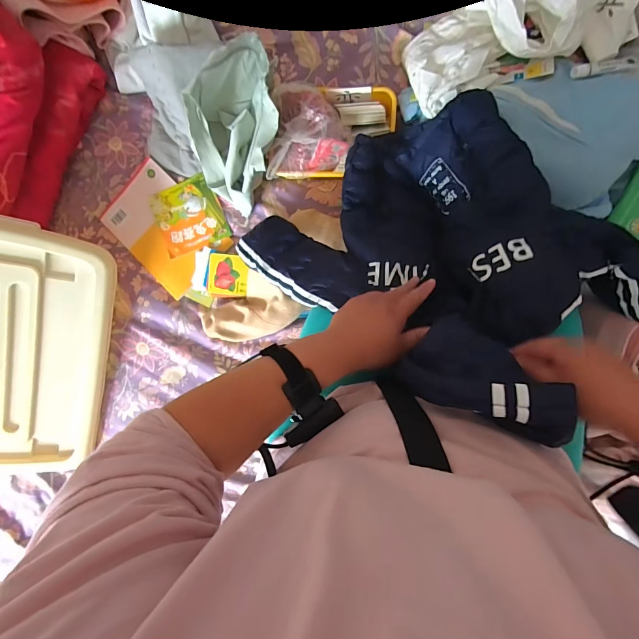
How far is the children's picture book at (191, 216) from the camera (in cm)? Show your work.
Endpoints: (192, 177), (223, 249)
True size ≈ 16.0 cm
Size in pixels = sqrt((223 - 192)^2 + (249 - 177)^2) = 78 px
Focal length ≈ 360 px
Distance = focal length * true size / size in pixels = 360 * 16.0 / 78 = 73.8 cm
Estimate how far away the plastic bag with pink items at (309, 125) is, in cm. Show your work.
Endpoints: (301, 83), (301, 179)
True size ≈ 17.1 cm
Size in pixels = 179 - 83 = 96 px
Distance = focal length * true size / size in pixels = 360 * 17.1 / 96 = 64.1 cm
